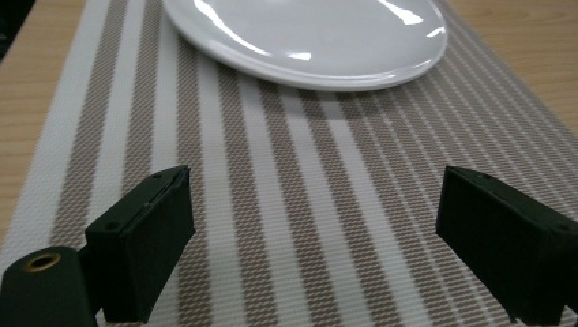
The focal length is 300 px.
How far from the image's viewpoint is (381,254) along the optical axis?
0.406 feet

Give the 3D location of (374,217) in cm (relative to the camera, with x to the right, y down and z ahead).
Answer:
(3.8, 2.4, 13.4)

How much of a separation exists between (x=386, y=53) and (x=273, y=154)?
12.0 cm

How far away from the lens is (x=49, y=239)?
0.358 feet

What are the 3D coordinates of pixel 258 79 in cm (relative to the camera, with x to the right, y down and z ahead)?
(-1.8, -5.0, 17.7)

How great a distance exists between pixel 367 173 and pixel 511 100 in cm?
13.6

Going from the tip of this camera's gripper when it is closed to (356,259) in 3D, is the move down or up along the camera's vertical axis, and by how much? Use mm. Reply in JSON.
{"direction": "down", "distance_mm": 32}

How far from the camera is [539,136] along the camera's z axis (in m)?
0.184

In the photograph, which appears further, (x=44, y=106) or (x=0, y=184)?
(x=44, y=106)

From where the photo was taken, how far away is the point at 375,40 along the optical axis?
0.219 meters

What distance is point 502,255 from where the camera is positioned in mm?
70

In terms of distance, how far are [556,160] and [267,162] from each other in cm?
17.1

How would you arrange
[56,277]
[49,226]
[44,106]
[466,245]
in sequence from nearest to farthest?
[56,277], [466,245], [49,226], [44,106]

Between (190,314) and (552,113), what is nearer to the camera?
(190,314)

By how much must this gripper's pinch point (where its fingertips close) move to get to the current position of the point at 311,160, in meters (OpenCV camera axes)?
(0.002, -0.009, 0.034)

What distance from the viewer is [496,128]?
18.3cm

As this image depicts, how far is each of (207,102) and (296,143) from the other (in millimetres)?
54

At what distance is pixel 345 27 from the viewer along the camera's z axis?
226 mm

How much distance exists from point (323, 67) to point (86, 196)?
15.0 centimetres

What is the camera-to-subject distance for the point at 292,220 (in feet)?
0.418

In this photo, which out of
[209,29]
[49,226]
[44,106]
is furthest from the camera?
[209,29]

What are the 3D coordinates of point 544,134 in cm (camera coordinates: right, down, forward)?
(16.2, -1.9, 18.6)

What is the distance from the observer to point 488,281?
2.95 inches

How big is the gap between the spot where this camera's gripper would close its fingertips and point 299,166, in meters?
0.031

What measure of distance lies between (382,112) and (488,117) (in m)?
0.073

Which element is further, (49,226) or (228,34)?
(228,34)

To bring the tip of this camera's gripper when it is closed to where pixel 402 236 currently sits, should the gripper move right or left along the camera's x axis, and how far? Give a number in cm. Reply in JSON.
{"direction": "right", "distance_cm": 4.0}
